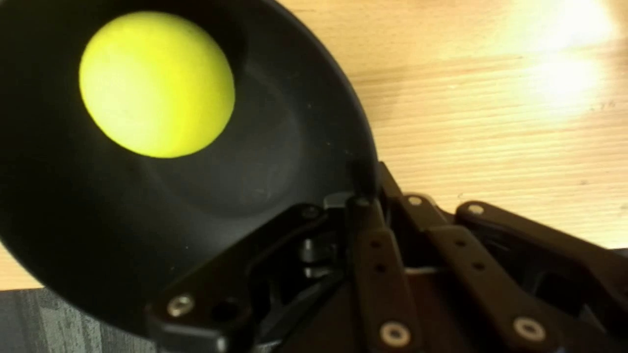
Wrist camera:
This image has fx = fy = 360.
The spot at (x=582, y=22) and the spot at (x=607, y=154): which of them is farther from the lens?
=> the spot at (x=607, y=154)
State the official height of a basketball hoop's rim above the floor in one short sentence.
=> A regulation basketball rim is 10 feet, or about 3.05 metres, above the floor.
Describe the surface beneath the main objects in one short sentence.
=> It is a light-coloured wooden surface with visible grain.
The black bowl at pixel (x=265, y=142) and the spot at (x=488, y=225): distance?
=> 121mm
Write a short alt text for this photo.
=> Yellow ball in a black bowl
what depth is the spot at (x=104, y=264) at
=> 179mm
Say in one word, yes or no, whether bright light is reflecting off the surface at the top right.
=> Yes
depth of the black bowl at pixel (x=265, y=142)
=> 197mm
